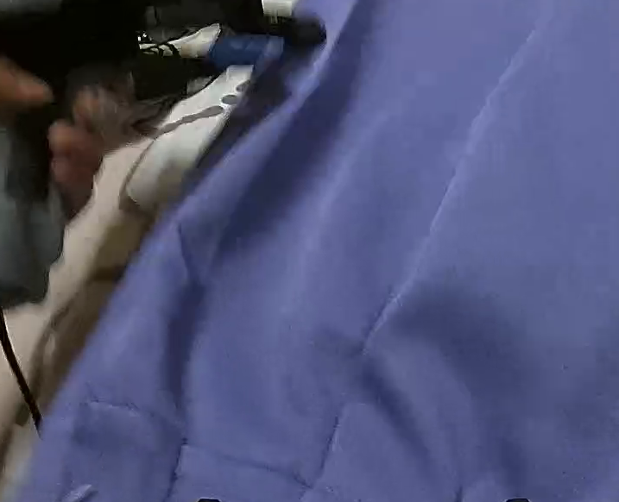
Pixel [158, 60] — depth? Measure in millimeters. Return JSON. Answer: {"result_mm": 268}
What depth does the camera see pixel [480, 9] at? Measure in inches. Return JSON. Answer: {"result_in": 10}
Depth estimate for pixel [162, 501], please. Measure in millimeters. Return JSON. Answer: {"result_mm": 145}
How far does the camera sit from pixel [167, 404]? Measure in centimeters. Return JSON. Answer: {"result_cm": 17}
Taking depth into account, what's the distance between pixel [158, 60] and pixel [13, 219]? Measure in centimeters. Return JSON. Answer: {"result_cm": 13}
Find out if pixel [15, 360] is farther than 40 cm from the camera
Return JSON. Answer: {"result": false}
